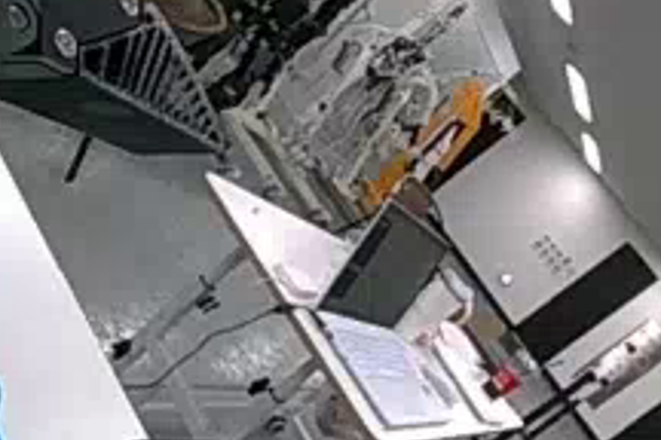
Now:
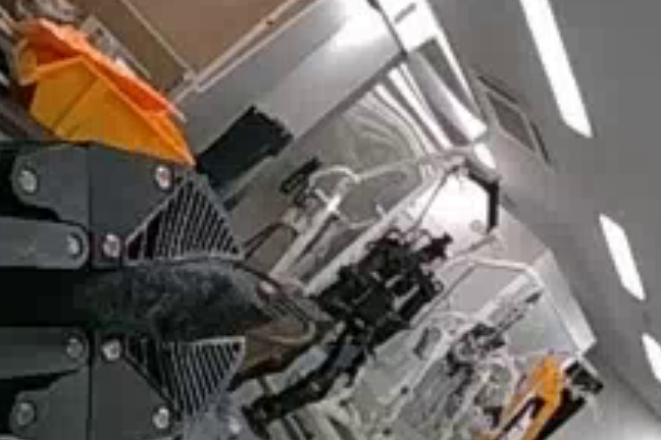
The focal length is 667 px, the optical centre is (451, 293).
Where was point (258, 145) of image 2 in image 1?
out of view
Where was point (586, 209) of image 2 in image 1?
out of view
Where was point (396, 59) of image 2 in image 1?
out of view
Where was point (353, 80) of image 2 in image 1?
out of view
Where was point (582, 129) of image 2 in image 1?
out of view
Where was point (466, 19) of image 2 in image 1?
out of view
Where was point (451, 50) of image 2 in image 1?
out of view
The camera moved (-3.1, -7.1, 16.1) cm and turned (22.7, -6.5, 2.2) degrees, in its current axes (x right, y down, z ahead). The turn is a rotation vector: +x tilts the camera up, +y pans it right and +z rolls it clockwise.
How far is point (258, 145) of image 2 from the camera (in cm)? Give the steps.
In image 1: out of view, so can't triangulate
Depth by eye: about 531.4 cm
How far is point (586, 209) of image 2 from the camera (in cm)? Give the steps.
In image 1: out of view, so can't triangulate
Depth by eye: about 574.1 cm
